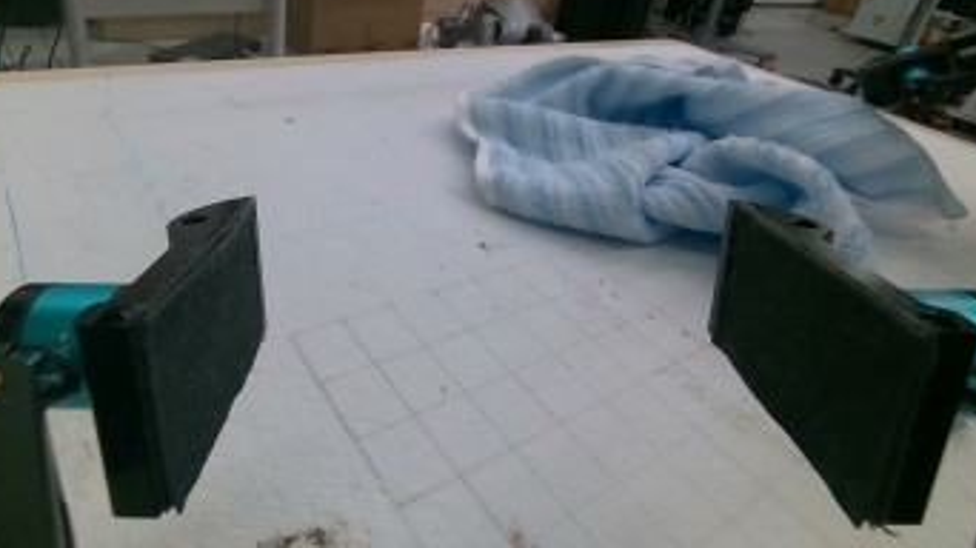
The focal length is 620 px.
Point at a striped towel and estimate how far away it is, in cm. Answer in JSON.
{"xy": [623, 141], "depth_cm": 34.3}
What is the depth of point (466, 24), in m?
2.65
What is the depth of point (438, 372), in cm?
20.6
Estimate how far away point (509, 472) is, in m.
0.17
